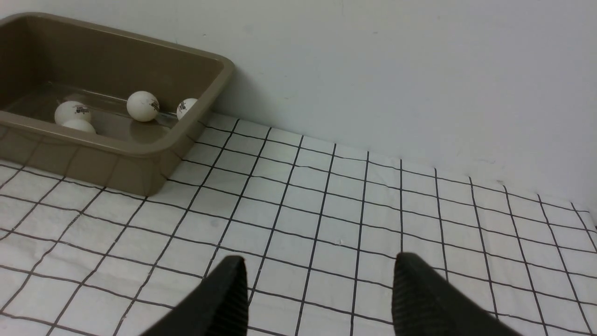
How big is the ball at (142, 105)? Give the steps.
Real span: about 3.9 cm
Edge pixels: (142, 91), (142, 121)
Apparent span = 121 - 91 = 30 px
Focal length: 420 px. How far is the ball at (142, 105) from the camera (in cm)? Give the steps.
Depth = focal length * real span / apparent span = 420 * 3.9 / 30 = 54.6 cm
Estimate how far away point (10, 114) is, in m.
0.415
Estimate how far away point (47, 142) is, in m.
0.426
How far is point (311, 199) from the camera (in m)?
0.506
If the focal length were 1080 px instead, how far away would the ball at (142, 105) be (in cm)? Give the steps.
Depth = focal length * real span / apparent span = 1080 * 3.9 / 30 = 140.4 cm
